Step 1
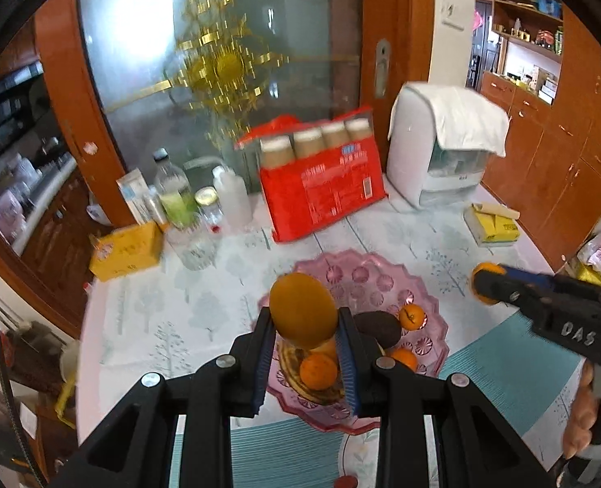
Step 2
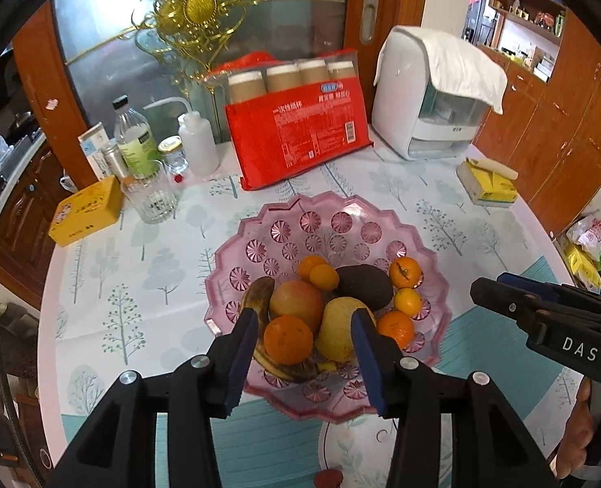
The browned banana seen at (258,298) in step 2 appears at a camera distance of 26.0 centimeters.
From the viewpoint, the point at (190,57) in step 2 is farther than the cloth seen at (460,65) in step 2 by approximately 6.3 centimeters.
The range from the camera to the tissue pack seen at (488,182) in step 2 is 40.8 centimeters.
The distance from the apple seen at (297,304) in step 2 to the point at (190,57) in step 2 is 50.6 centimeters.
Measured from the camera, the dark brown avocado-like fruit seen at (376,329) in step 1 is 32.5 centimeters away.
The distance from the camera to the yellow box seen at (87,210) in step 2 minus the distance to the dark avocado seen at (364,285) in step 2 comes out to 7.7 centimeters.
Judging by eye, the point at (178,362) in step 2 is 26.6 centimeters from the camera.
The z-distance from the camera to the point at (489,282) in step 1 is 12.9 centimeters.
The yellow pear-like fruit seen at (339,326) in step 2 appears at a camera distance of 23.2 centimeters.
